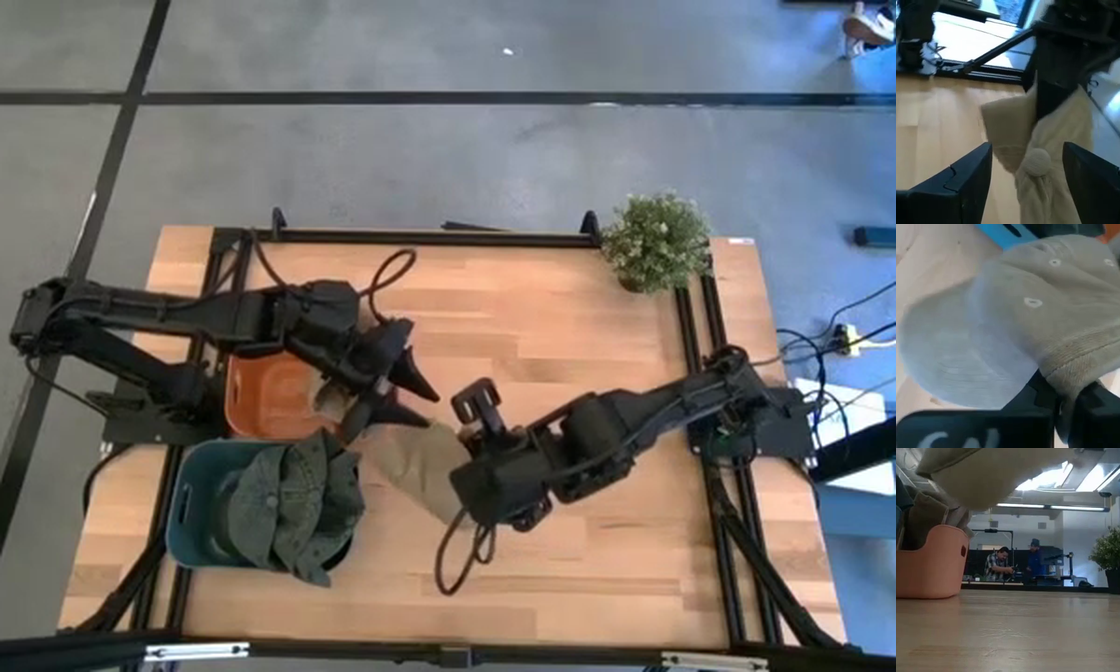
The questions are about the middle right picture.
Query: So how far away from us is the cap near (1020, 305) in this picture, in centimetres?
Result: 10.3 cm, roughly.
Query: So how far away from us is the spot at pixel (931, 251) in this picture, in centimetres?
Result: 33.1 cm, roughly.
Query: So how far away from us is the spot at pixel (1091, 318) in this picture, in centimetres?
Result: 9.1 cm, roughly.
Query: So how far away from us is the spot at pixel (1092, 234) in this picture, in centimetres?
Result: 26.3 cm, roughly.
